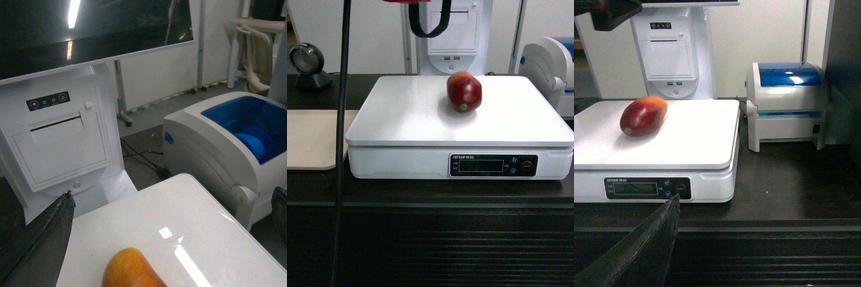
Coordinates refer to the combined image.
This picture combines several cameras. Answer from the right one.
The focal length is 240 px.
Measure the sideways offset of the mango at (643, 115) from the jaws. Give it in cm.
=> Left: 19.3 centimeters.
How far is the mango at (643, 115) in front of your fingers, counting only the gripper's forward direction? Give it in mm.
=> Approximately 292 millimeters.
